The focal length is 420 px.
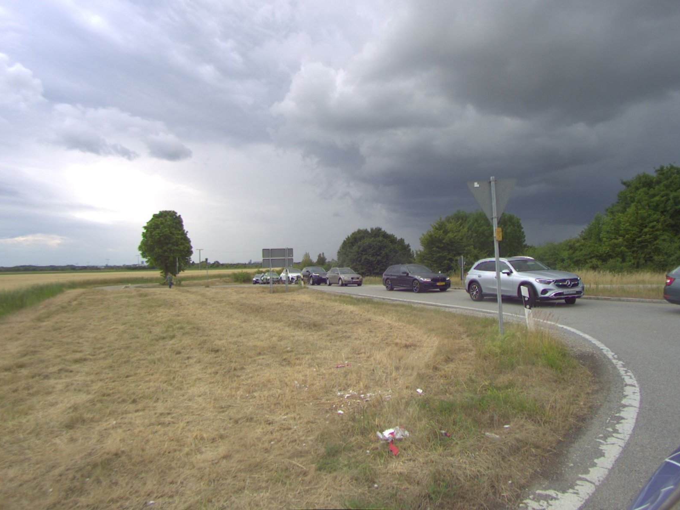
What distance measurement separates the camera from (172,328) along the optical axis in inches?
443

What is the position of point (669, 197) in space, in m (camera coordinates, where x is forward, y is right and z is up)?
(37.22, 29.03, 4.87)

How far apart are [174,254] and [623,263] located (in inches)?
1712

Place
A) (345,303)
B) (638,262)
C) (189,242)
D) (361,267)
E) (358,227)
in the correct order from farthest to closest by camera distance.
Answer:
1. (358,227)
2. (361,267)
3. (189,242)
4. (638,262)
5. (345,303)

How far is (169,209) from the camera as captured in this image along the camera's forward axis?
159 feet

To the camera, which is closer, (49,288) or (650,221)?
(49,288)

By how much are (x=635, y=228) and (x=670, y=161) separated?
8.35 meters

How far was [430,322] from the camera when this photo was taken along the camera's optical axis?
10.6 m

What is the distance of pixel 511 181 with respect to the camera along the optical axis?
682cm

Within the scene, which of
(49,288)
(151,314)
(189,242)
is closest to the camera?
(151,314)

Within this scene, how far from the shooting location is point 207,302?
67.0 feet

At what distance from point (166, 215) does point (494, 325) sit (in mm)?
45092

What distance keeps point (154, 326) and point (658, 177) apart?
44471mm

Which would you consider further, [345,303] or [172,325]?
[345,303]

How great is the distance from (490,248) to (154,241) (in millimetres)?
37073

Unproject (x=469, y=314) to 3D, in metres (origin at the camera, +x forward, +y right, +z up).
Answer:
(11.44, 3.51, -1.55)

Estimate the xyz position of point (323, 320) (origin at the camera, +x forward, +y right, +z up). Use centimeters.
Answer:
(1232, -47, -184)

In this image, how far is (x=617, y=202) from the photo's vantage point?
42674 millimetres

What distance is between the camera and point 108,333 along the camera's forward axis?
427 inches

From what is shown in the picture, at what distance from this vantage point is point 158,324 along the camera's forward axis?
12.6 meters

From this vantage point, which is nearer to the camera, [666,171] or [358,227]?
[666,171]

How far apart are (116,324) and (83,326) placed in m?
0.86

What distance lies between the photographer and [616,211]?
4144cm
